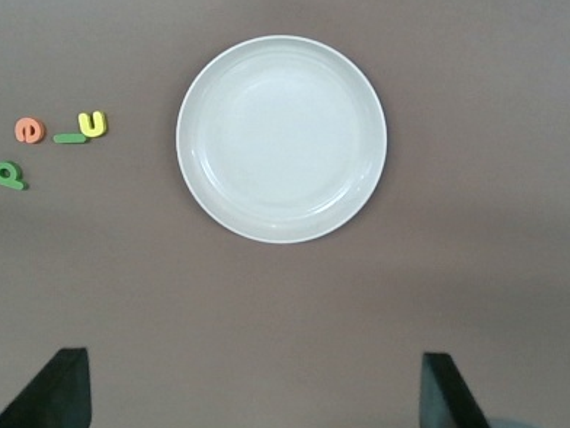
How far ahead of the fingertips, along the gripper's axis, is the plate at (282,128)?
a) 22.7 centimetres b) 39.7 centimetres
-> b
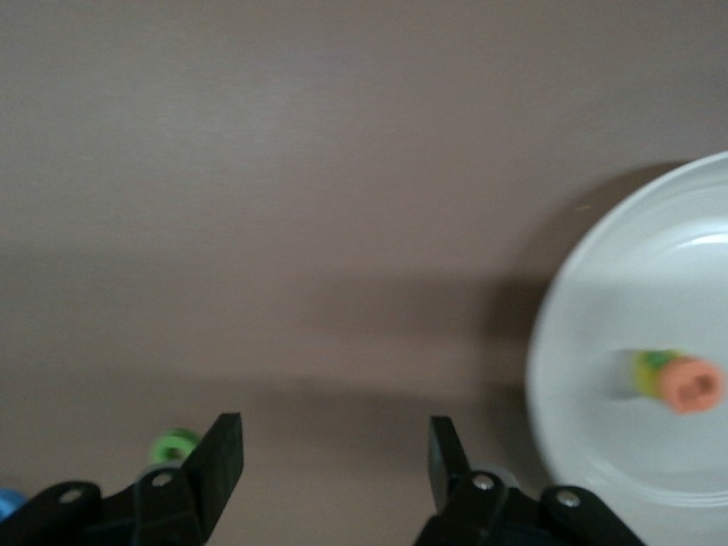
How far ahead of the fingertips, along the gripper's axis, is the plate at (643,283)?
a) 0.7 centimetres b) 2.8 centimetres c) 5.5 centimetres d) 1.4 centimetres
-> c
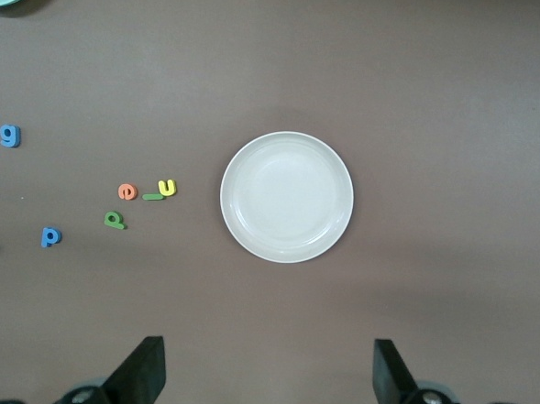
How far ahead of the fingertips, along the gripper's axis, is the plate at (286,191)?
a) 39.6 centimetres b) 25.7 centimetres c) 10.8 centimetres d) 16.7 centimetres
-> a
